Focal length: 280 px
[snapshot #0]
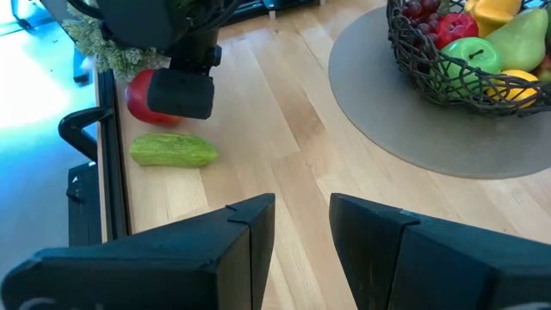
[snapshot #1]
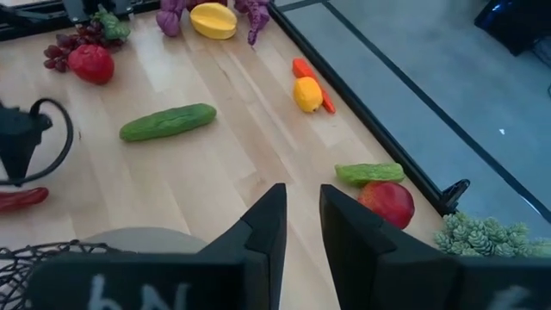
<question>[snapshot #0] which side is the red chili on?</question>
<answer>Right</answer>
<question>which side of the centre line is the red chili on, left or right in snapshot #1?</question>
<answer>Left</answer>
